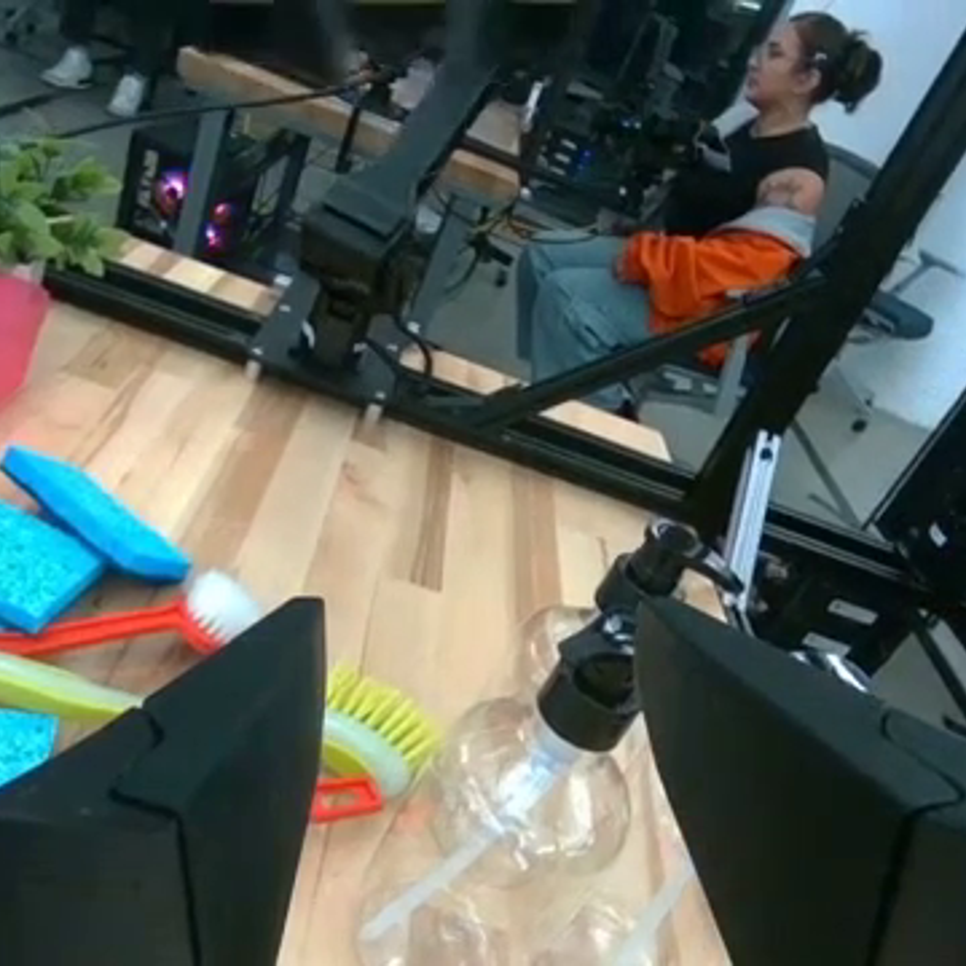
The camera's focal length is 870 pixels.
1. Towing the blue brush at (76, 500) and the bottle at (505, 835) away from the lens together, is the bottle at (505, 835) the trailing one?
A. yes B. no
A
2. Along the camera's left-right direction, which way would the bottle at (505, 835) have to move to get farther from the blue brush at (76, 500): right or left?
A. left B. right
B
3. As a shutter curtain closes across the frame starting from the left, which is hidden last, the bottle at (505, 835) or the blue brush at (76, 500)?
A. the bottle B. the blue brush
A
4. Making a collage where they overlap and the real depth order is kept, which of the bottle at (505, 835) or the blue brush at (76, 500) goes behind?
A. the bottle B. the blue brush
B
